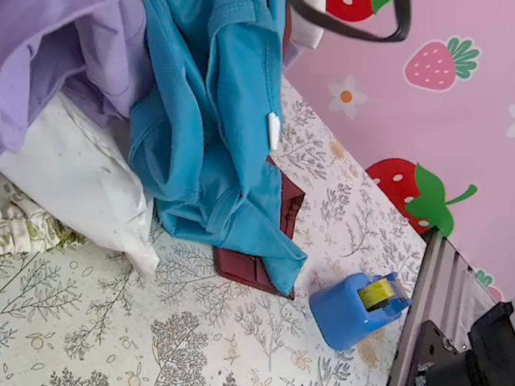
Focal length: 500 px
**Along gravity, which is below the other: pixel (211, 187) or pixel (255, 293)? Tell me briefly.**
Pixel (255, 293) is lower.

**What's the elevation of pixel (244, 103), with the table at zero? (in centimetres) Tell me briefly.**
It's 13.5 centimetres up.

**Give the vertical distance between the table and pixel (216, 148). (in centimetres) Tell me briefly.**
It's 9.0 centimetres up.

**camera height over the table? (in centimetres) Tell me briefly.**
It's 32.4 centimetres up.

